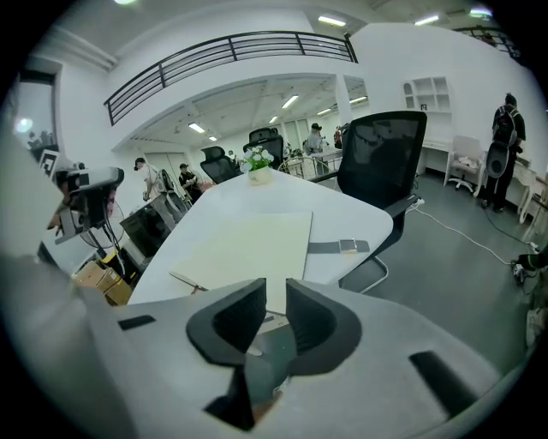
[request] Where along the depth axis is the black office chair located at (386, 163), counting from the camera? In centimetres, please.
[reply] 45.9
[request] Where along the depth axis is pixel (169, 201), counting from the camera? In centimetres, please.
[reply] 174.0
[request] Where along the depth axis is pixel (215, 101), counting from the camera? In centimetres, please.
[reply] 250.9
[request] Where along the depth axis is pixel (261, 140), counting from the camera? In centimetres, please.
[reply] 143.9
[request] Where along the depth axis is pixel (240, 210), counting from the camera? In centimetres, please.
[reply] 41.6
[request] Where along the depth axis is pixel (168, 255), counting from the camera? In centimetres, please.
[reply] 29.9
